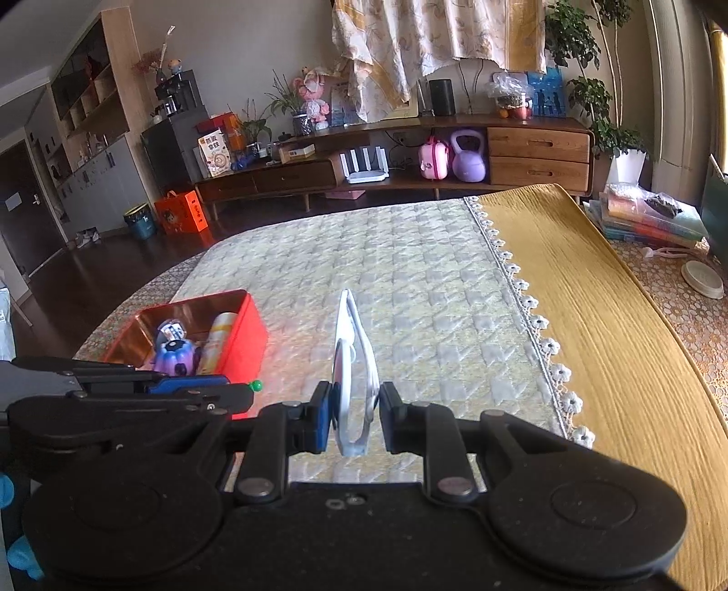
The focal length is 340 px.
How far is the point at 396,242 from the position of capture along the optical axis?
0.50 m

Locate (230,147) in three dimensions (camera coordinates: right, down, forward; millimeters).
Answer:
(-919, -1183, 2146)

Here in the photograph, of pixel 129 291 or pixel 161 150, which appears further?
pixel 161 150

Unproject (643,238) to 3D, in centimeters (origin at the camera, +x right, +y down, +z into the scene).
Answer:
(45.1, -11.4, 38.3)

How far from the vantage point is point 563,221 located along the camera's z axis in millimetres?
467

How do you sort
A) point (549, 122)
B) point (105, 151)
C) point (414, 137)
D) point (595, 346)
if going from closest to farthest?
point (595, 346) → point (549, 122) → point (414, 137) → point (105, 151)

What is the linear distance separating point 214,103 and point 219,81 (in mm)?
188

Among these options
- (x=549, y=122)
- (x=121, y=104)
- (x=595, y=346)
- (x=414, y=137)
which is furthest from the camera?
(x=121, y=104)

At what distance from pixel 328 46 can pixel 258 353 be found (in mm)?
1955

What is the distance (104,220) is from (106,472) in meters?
4.21

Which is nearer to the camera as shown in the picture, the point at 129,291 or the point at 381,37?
the point at 381,37

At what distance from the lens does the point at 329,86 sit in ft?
5.59

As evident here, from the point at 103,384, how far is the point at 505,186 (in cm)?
167.0

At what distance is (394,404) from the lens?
0.350ft

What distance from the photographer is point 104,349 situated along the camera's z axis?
45.6 cm

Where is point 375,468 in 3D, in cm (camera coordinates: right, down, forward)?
(1.3, 12.0, 23.7)

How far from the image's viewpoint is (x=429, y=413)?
92 millimetres

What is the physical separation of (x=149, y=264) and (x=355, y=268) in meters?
2.17

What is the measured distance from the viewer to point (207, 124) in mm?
2030

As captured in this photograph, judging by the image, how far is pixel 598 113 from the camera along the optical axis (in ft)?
3.63

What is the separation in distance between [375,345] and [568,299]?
230 millimetres

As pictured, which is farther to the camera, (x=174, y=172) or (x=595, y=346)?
(x=174, y=172)

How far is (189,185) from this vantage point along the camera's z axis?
2.18 meters
